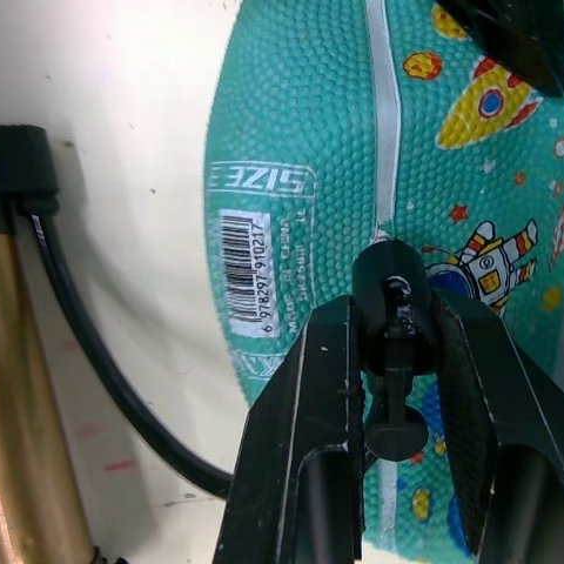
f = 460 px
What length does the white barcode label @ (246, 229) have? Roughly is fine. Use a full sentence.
At full length, the white barcode label @ (246, 229) measures close to 3 cm.
